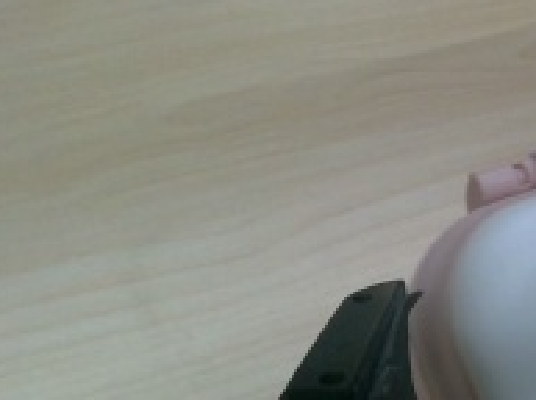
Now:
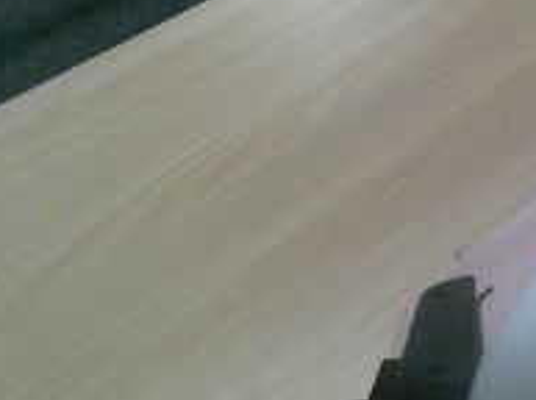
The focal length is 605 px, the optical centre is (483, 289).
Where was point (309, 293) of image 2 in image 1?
[243, 167]
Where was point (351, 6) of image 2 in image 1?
out of view
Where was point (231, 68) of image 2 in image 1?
out of view
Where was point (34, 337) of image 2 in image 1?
out of view
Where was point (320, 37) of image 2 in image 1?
out of view
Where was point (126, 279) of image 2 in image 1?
out of view
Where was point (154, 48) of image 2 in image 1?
out of view
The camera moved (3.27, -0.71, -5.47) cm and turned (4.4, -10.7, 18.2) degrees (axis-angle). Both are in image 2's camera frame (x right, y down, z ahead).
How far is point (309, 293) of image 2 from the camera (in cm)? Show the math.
Same point in image 1: (243, 167)
Lens distortion: small
Corrected for the turn = (243, 167) rotated by (-4.4, 10.7, -18.2) degrees = (349, 278)
Parallax in x = 349 - 309 = 40 px
Pixels from centre = 349 - 483 = -134 px
Depth = (focal length × move right - pixels from centre × move ahead) / parallax = (605 × 3.27 - (-134) × (-5.47)) / 40 = (1978.35 - 732.98) / 40 = 1245.37 / 40 = 31.1 cm
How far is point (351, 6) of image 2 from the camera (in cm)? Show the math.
Same point in image 1: out of view, so can't triangulate
Depth ≈ 37.3 cm
